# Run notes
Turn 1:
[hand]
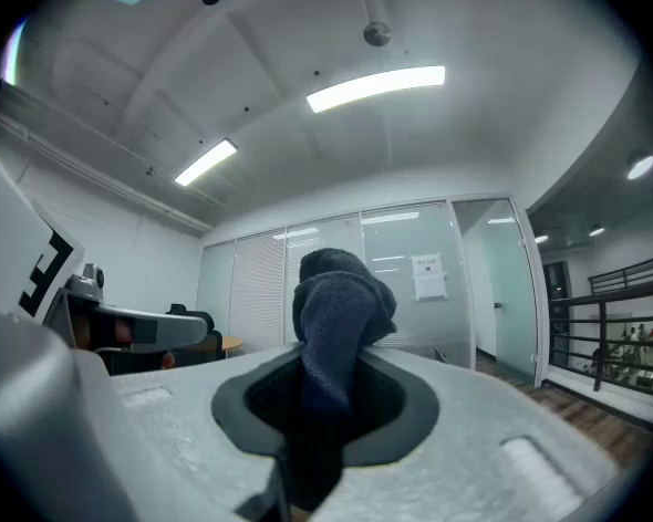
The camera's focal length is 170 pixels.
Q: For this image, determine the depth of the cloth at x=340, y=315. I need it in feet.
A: 0.3
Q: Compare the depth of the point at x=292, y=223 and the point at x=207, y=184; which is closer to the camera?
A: point at x=292, y=223
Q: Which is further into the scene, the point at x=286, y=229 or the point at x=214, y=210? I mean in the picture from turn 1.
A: point at x=214, y=210
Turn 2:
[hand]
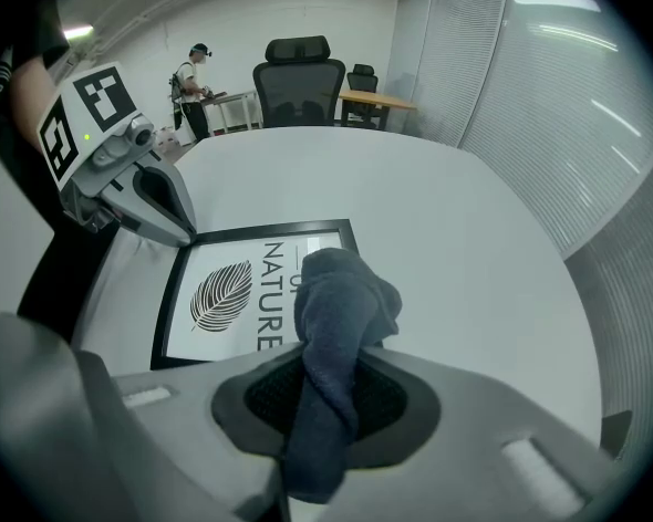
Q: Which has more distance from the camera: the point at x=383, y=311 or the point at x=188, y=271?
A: point at x=188, y=271
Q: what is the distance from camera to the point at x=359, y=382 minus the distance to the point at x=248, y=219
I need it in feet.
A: -0.4
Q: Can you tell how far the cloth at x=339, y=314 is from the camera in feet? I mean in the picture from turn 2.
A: 0.3
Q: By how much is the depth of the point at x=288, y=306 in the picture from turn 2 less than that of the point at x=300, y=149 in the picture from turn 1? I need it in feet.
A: 8.2
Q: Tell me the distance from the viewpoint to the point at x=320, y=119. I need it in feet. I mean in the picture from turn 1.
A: 7.0
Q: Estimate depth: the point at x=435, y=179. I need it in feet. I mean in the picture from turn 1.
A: 6.4
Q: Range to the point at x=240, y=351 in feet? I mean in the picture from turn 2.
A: 0.4
